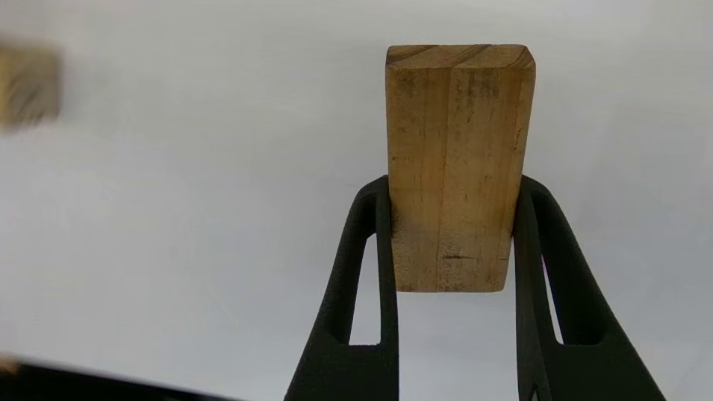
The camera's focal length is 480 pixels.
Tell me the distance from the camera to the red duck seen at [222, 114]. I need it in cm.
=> no red duck visible
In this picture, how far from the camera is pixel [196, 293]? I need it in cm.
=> 30.6 centimeters
